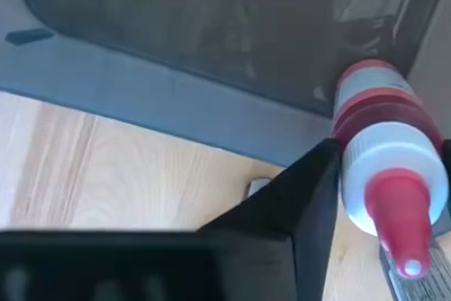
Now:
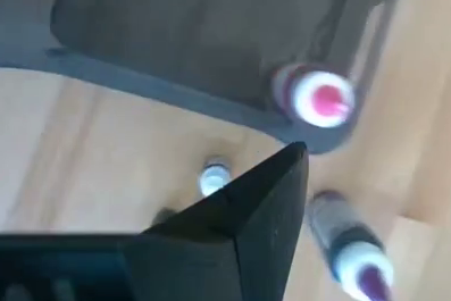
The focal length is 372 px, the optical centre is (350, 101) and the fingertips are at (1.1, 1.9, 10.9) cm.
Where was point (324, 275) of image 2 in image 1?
out of view
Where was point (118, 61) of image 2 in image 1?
[117, 42]
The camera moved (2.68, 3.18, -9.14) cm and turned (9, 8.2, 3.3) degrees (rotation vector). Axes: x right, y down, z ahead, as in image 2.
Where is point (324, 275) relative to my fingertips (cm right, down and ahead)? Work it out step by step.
Same point in image 1: out of view, so can't triangulate
Estimated depth ~ 28.8 cm
Right of the camera = (x - centre x) * depth / focal length = (324 - 350) * 28.8 / 372 = -2.0 cm
Down from the camera = (y - centre y) * depth / focal length = (275 - 101) * 28.8 / 372 = 13.5 cm
From the fingertips = (right, down, depth) - fingertips = (-2.0, 13.5, 28.8) - (1.1, 1.9, 10.9) = (-3.1, 11.6, 17.9) cm
If I closed now, would that point be between the fingertips? no
